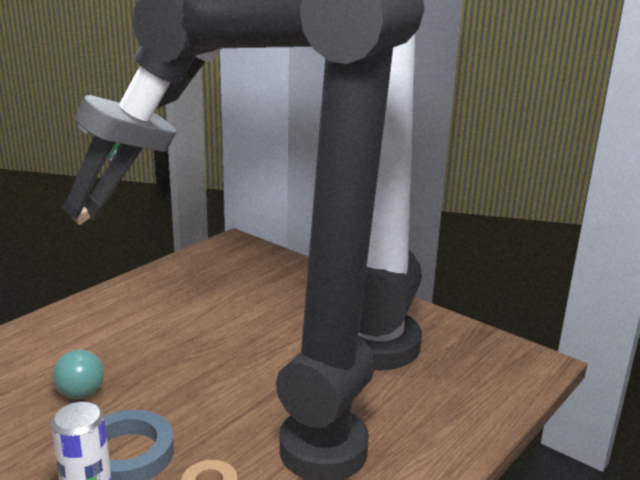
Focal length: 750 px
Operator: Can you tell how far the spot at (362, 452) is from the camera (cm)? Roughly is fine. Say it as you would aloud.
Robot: Ninety centimetres
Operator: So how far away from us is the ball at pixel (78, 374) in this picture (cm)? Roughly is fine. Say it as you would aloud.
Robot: Ninety-nine centimetres
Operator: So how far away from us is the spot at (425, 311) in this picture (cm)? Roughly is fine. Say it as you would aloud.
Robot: One hundred twenty-six centimetres
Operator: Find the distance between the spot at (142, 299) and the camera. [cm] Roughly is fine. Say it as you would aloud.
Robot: One hundred twenty-eight centimetres
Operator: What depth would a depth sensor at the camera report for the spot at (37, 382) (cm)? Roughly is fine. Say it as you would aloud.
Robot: One hundred five centimetres
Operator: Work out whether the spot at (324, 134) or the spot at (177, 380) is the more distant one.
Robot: The spot at (177, 380)
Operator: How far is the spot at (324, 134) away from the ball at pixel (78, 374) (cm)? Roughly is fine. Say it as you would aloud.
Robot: Fifty centimetres
